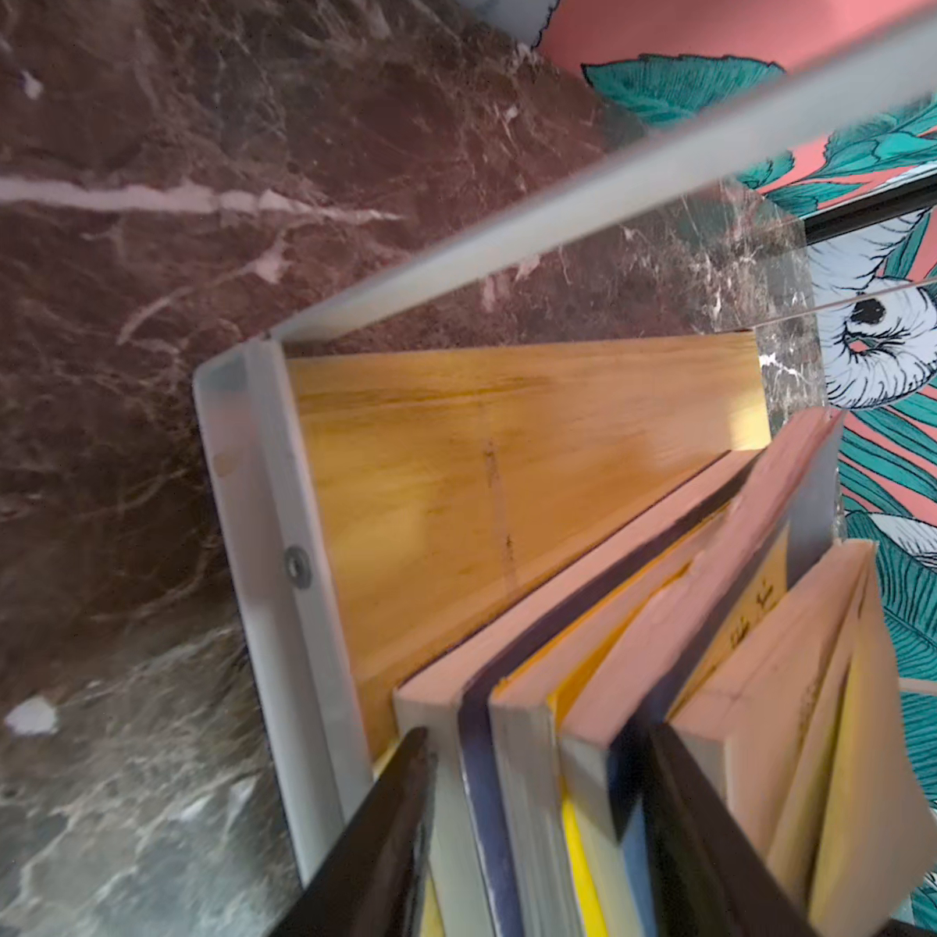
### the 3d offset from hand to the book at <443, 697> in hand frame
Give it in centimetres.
1.5 left, 0.9 up, 0.5 forward

